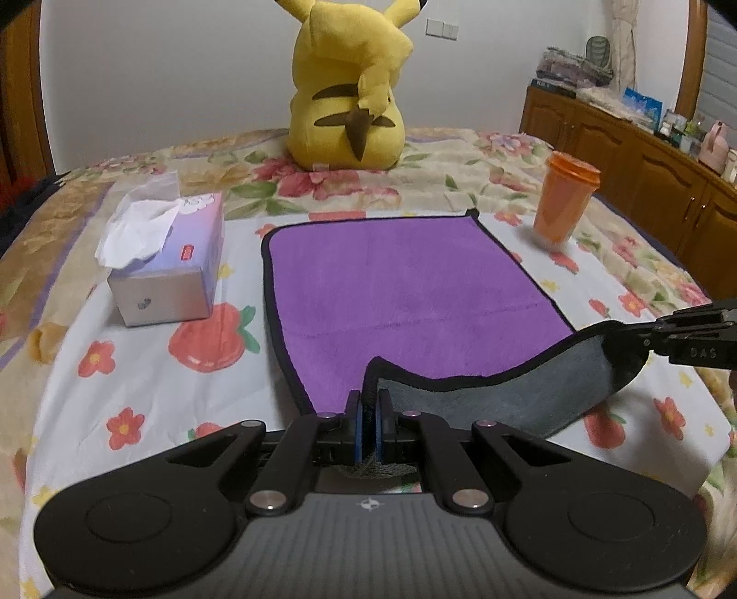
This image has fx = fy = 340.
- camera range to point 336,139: 21.4 in
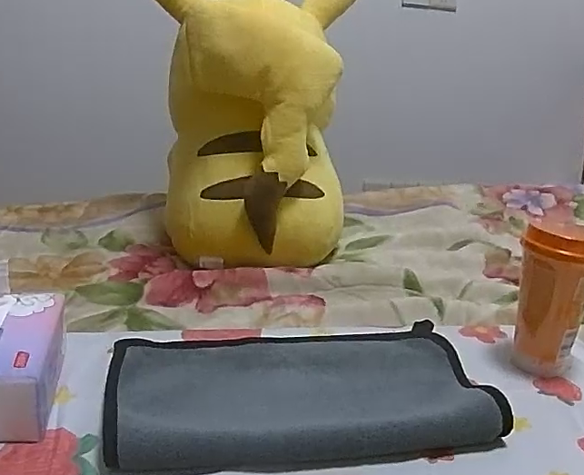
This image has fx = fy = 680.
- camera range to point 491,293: 32.3 in
